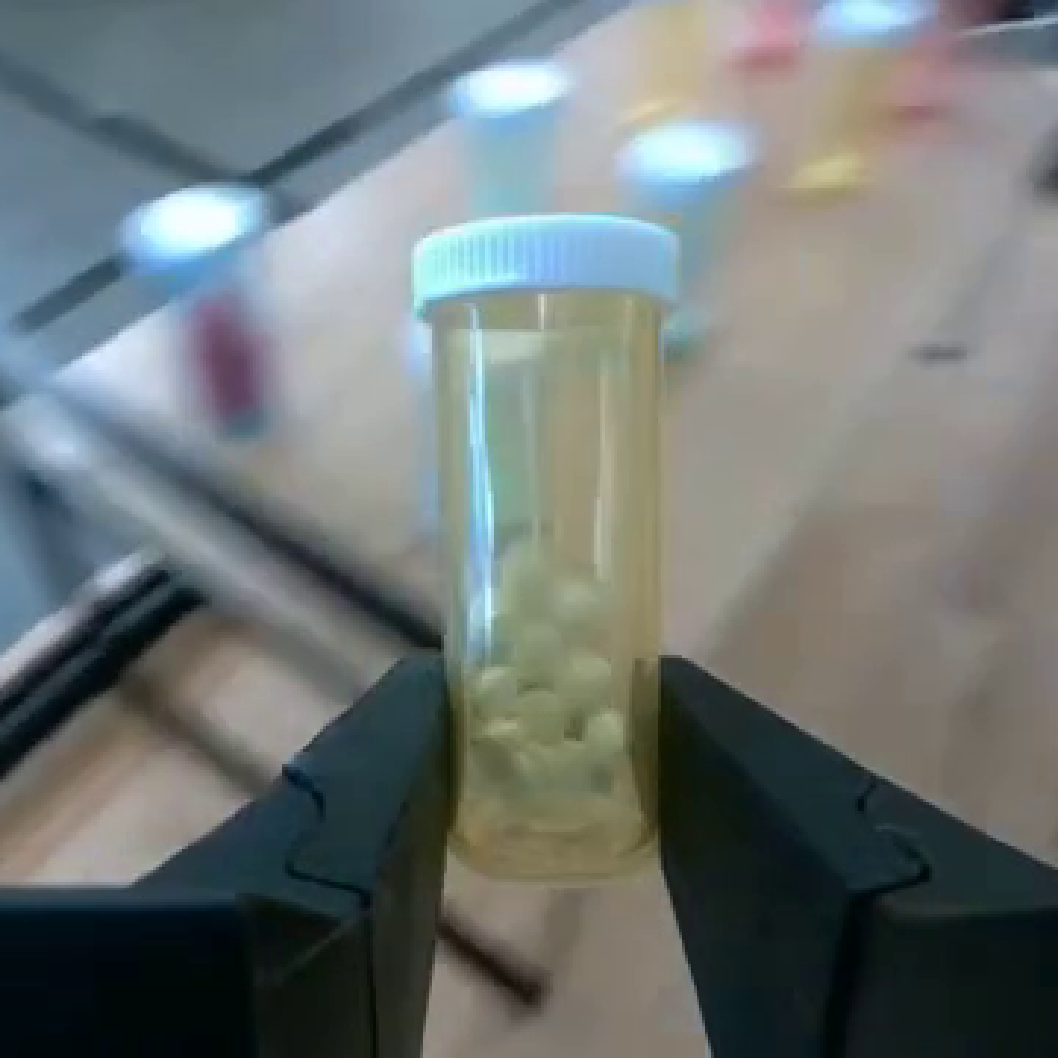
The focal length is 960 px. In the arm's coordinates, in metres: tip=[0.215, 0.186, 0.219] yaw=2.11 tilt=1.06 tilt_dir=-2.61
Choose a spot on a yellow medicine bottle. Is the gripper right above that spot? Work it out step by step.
Yellow medicine bottle: pixel (551, 589)
Where the gripper would land: (564, 703)
Offset right in the image ~ -0.003 m
Offset up in the image ~ 0.001 m
Image right, in the arm's axes = (cos(yaw), sin(yaw)) = (cos(2.11), sin(2.11)) = (-0.513, 0.858)
Image up, in the arm's axes = (-sin(yaw), cos(yaw)) = (-0.858, -0.513)
Move = offset right * image right + offset up * image up = -0.003 * (-0.513, 0.858) + 0.001 * (-0.858, -0.513) = (0.001, -0.003) m
Goal = tip + move = (0.215, 0.186) + (0.001, -0.003) = (0.216, 0.183) m
Length of the move = sqrt(0.001**2 + (-0.003)**2) = 0.003 m
Lined up (within 0.02 m)? 0.003 < 0.02, so yes
